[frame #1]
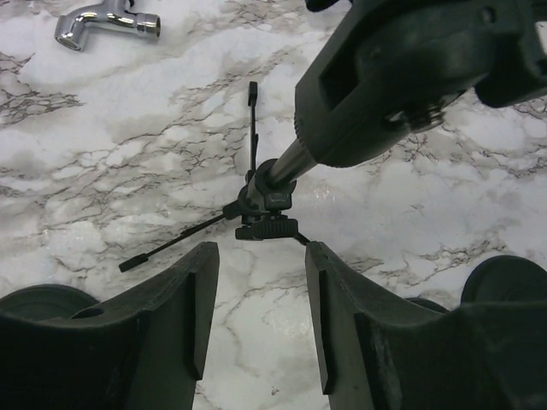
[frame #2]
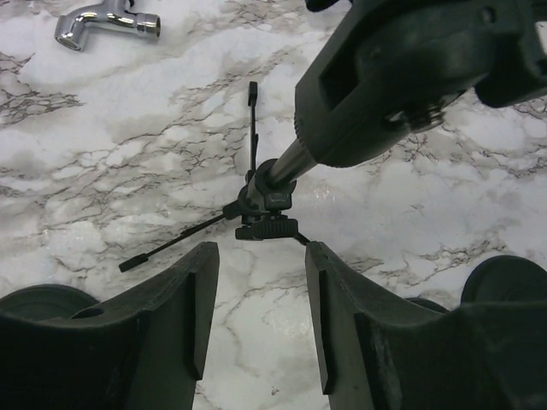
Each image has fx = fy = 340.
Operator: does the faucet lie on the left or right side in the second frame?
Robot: Left.
